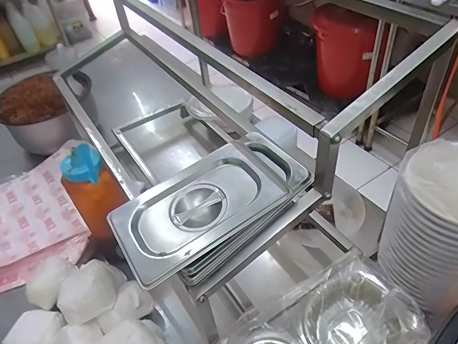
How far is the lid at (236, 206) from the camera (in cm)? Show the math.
Endpoints: (124, 257), (268, 166)
Physical span ≈ 18.5 cm
Span in pixels = √((268 - 124)² + (257 - 166)²) = 170 px
Focal length ≈ 360 px
Distance from the camera = focal length · physical span / span in pixels = 360 · 18.5 / 170 = 39.2 cm
